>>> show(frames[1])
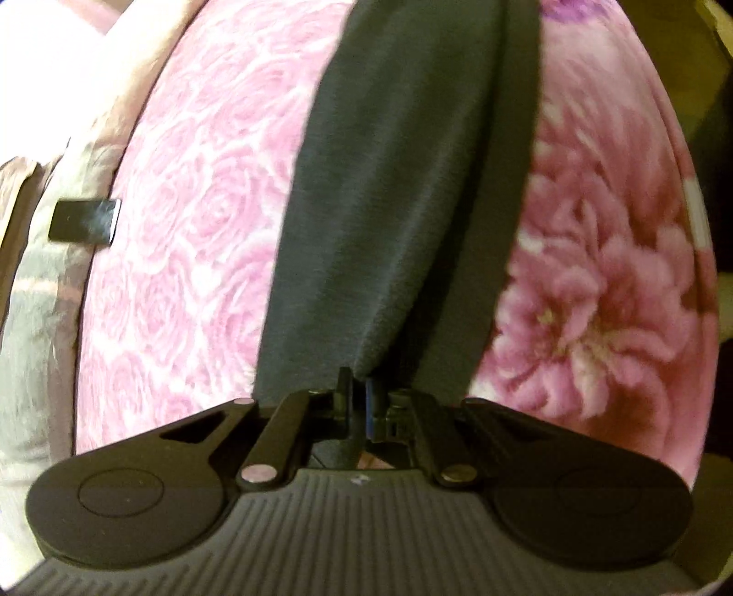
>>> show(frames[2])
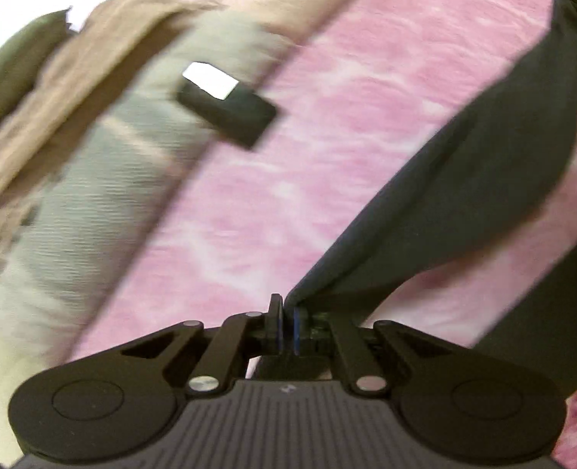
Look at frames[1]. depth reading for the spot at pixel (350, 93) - 198 mm.
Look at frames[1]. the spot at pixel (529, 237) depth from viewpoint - 154 mm.
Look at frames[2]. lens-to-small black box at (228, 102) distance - 384 mm.
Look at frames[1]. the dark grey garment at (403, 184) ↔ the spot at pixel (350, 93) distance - 89 mm.
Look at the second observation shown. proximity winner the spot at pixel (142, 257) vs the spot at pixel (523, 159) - The spot at pixel (523, 159).
